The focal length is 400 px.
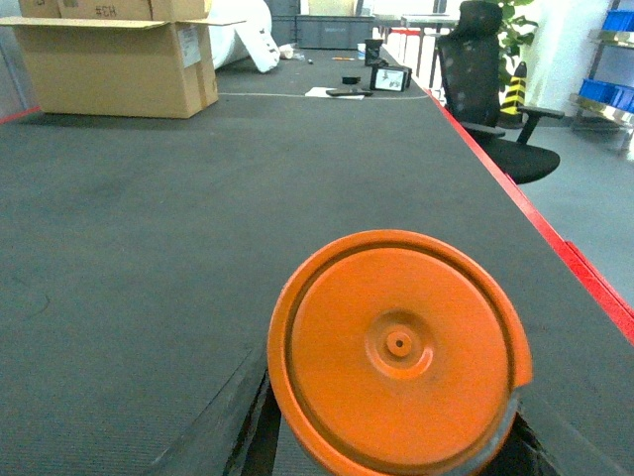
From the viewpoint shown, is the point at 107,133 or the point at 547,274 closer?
the point at 547,274

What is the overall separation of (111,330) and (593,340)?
511 millimetres

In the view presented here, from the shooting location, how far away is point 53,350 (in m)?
0.394

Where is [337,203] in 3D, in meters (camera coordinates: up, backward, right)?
(0.075, -0.698, 0.023)

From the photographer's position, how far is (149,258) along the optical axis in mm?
537

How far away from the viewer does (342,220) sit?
645 millimetres

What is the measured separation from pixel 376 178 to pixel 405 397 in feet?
2.491

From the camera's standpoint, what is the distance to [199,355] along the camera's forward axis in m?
0.391

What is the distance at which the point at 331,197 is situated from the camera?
718 mm

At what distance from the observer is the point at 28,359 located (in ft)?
1.259

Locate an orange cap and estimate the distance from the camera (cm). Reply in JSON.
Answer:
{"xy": [396, 347], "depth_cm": 6.9}

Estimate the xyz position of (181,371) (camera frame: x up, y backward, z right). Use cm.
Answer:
(-11.8, -37.4, -13.4)

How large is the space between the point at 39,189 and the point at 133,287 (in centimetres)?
41.5

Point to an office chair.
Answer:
(490, 89)

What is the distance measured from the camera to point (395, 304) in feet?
0.228

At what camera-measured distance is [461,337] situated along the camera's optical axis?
0.226ft

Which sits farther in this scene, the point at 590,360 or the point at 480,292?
the point at 590,360

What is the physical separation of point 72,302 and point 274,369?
47.9cm

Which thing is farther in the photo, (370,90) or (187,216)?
(370,90)
